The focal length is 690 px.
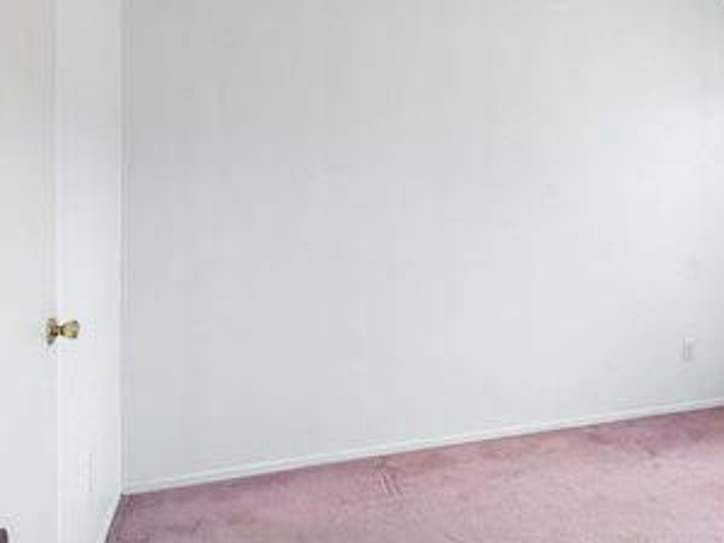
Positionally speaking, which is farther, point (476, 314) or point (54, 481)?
point (476, 314)

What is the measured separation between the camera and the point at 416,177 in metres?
3.58

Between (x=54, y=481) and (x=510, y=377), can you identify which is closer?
(x=54, y=481)

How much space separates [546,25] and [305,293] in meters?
1.91

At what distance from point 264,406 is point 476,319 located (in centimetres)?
112

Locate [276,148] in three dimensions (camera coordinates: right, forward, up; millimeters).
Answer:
(-380, 3457, 599)

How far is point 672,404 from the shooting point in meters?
3.96

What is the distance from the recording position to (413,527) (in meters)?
2.93

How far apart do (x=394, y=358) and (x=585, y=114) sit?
1.69 m

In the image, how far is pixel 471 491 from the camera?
3192 mm

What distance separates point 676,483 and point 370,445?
1.51m

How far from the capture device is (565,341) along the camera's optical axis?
382 centimetres

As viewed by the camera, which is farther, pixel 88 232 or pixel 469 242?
pixel 469 242

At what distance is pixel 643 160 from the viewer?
3.79m

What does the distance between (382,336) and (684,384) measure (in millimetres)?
1877

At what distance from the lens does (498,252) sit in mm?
3698

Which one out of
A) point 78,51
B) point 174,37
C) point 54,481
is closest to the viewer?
point 54,481

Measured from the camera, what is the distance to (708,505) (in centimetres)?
283

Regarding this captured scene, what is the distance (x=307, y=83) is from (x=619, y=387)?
241 centimetres

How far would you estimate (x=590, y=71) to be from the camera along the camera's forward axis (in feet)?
12.0

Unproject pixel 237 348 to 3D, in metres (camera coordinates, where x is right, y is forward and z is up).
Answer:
(-0.54, 3.54, -0.34)

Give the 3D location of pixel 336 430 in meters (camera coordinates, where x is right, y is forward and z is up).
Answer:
(-0.08, 3.65, -0.77)

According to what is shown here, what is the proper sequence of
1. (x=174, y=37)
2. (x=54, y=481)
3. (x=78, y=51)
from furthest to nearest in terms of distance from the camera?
(x=174, y=37), (x=78, y=51), (x=54, y=481)
